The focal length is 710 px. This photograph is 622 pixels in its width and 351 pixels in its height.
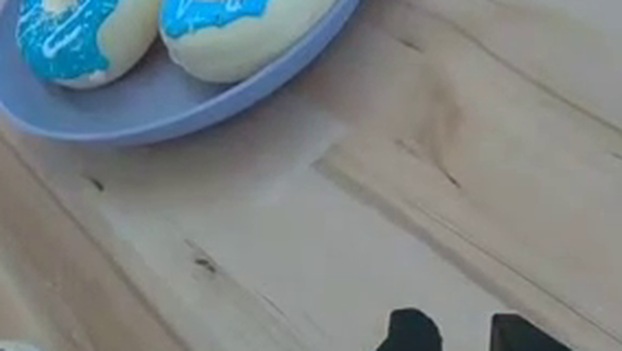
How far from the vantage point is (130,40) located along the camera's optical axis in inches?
12.37

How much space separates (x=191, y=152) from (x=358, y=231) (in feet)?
0.291

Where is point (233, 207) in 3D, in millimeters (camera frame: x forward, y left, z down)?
(271, 28, 12)

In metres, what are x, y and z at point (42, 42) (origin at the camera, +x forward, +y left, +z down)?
(0.327, 0.114, -0.057)

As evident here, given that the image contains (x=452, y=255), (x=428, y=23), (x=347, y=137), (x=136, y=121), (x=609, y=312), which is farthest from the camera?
(x=136, y=121)

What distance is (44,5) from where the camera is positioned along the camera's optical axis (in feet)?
1.114

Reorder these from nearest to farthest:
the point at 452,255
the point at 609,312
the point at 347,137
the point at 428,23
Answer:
the point at 609,312
the point at 452,255
the point at 347,137
the point at 428,23

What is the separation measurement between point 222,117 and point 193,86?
0.039m

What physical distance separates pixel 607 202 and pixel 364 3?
5.78 inches

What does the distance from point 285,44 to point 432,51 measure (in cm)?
5.7

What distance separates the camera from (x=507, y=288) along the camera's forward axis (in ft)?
0.682

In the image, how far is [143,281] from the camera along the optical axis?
26.5 cm

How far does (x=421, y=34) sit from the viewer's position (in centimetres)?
28.8

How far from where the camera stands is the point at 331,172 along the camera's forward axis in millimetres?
263

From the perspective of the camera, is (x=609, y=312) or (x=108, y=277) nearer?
(x=609, y=312)

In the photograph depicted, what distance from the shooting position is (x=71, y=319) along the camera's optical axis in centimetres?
26.8

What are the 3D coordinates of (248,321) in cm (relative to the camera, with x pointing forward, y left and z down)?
(23.7, 2.0, 4.8)

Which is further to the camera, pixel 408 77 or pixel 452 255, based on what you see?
pixel 408 77

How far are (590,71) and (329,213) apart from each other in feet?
0.343

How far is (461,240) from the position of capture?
224 mm

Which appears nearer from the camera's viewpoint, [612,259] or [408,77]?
[612,259]

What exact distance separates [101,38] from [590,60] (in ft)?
0.644

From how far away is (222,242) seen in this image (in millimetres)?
262
